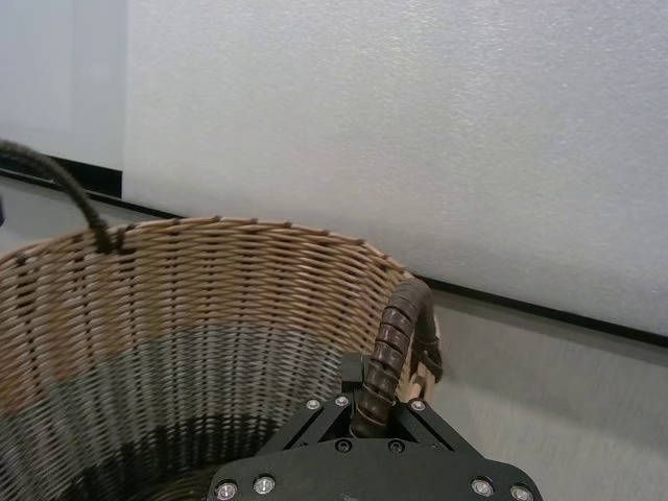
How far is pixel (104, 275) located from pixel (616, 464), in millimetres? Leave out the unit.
573

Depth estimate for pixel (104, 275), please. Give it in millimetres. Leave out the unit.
351

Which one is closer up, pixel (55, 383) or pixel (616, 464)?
pixel (55, 383)

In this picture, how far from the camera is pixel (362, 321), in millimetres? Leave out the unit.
408

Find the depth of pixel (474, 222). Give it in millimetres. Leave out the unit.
463

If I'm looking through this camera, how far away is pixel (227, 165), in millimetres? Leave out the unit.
587

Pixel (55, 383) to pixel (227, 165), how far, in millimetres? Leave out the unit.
349

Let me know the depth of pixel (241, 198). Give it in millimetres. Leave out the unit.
586

